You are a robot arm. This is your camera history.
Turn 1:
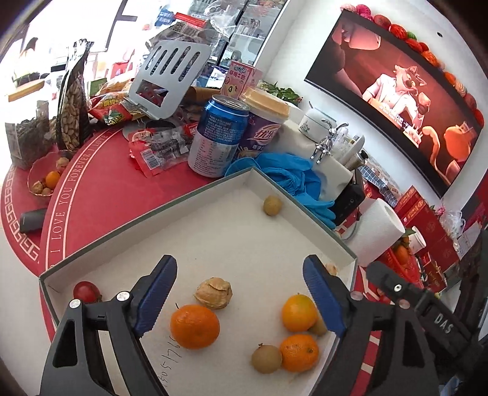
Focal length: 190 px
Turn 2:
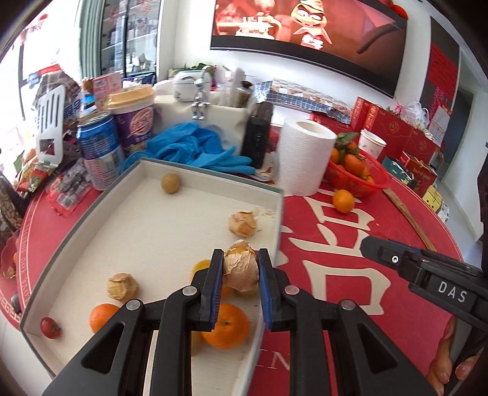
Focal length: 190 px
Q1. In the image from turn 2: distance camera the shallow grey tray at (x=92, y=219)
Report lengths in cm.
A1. Along the camera's viewing axis, the shallow grey tray at (x=92, y=219) is 17.2 centimeters out.

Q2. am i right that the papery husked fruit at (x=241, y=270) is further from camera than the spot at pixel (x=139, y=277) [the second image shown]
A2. no

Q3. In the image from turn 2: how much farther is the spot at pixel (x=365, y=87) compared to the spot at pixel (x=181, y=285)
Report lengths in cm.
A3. Along the viewing axis, the spot at pixel (x=365, y=87) lies beyond the spot at pixel (x=181, y=285) by 108.3 centimeters.

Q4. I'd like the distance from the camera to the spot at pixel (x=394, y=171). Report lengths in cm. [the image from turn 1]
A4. The camera's distance to the spot at pixel (x=394, y=171) comes out to 137.4 centimeters.

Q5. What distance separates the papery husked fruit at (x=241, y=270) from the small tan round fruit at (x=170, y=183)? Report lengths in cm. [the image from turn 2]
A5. Measured point to point, the papery husked fruit at (x=241, y=270) and the small tan round fruit at (x=170, y=183) are 17.3 centimeters apart.

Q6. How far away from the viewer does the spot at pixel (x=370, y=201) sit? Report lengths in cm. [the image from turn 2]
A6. The distance from the camera to the spot at pixel (x=370, y=201) is 29.4 centimeters.

